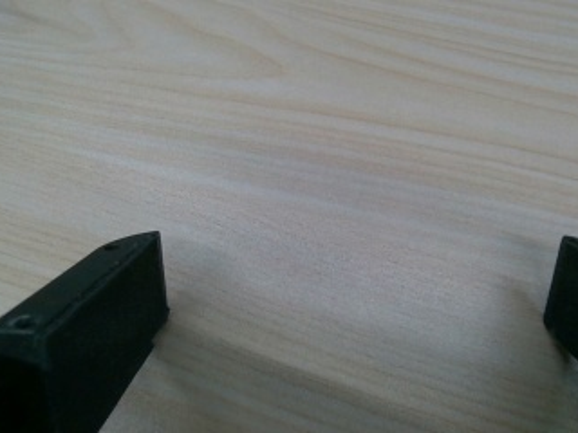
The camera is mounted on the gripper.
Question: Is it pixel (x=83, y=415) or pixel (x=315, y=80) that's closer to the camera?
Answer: Pixel (x=83, y=415)

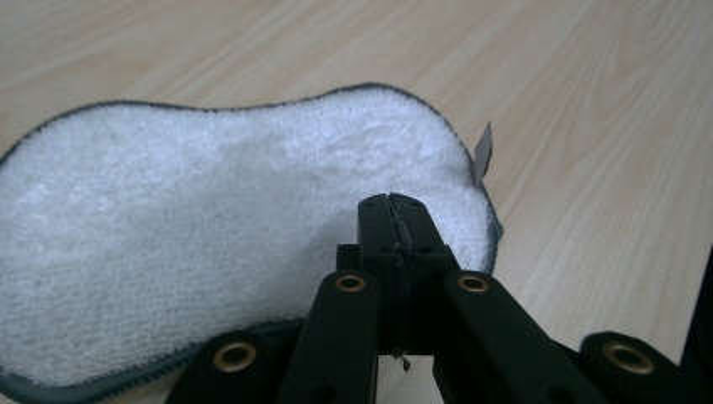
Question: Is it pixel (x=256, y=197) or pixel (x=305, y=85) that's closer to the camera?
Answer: Pixel (x=256, y=197)

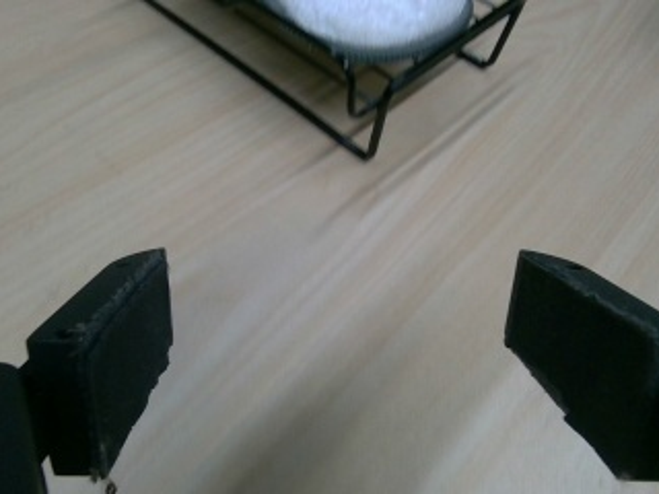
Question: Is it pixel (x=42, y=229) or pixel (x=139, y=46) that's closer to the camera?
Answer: Pixel (x=42, y=229)

